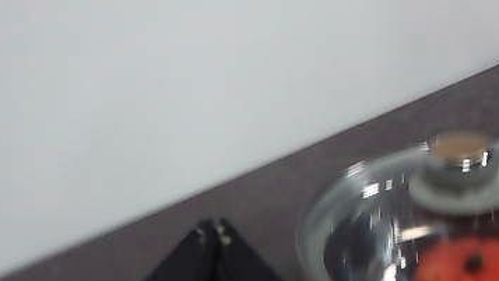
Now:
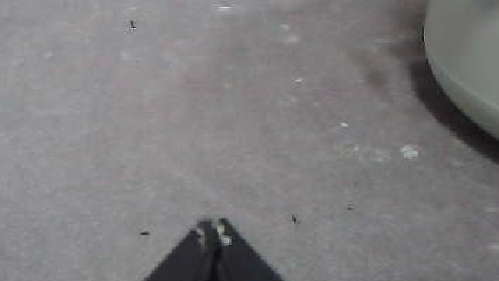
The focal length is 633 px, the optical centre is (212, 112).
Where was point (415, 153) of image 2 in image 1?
out of view
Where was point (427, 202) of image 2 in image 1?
out of view
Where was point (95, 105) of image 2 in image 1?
out of view
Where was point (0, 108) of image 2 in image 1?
out of view
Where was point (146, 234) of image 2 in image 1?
out of view
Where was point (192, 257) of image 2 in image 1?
on the gripper
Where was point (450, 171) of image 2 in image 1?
out of view
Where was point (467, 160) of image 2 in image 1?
out of view
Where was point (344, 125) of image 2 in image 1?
out of view
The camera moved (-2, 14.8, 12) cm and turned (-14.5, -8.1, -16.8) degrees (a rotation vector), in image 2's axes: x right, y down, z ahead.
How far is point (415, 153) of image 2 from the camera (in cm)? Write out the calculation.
Same point in image 1: out of view, so can't triangulate
Estimated depth ≈ 35.2 cm
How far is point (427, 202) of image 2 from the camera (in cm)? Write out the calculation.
Same point in image 1: out of view, so can't triangulate
Estimated depth ≈ 31.8 cm
